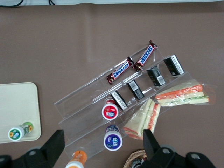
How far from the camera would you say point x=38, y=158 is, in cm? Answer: 9.0cm
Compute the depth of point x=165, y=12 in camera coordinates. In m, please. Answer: 0.614m
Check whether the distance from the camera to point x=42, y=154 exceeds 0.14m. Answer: no
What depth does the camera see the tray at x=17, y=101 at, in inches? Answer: 24.1in
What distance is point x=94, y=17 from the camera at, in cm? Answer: 61.1cm
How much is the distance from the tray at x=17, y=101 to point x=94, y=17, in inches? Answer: 20.7in
